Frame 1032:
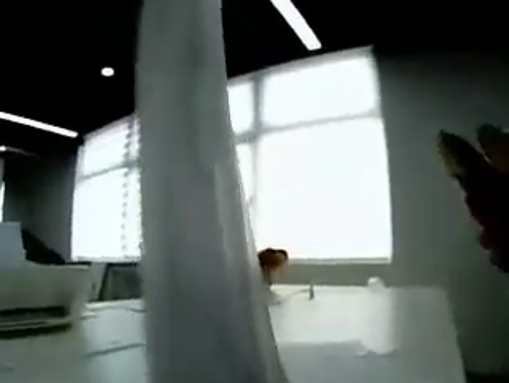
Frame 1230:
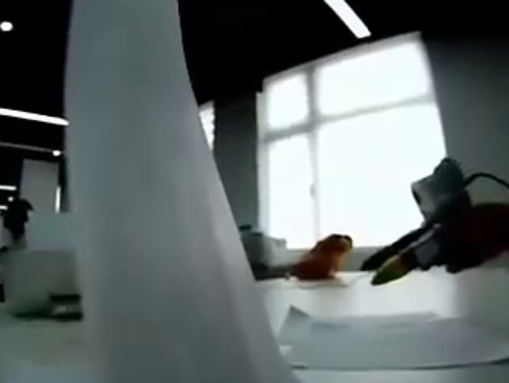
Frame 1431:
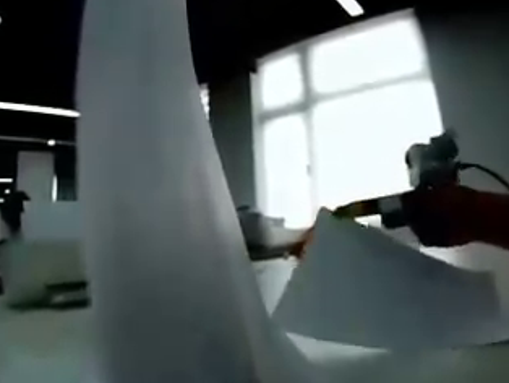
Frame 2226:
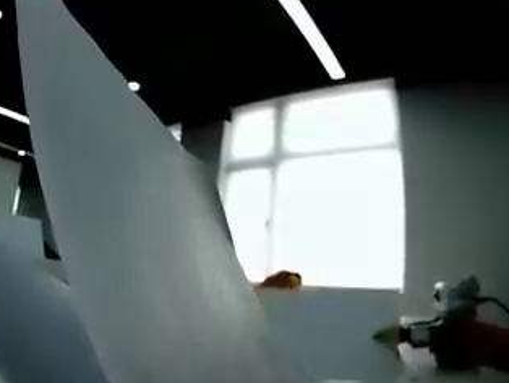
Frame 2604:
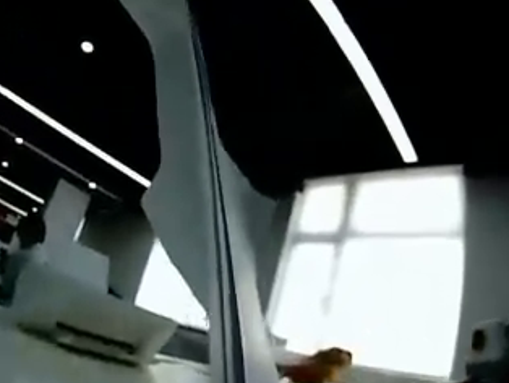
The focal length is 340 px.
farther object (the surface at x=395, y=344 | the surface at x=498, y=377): the surface at x=395, y=344
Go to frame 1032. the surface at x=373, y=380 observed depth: 0.38 m
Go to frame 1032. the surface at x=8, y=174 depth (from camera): 5.36 m
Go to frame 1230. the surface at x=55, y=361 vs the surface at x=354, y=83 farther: the surface at x=354, y=83
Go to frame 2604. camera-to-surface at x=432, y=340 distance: 2.06 m
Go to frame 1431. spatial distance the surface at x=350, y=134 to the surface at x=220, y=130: 1.41 m
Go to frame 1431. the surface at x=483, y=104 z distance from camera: 2.03 m
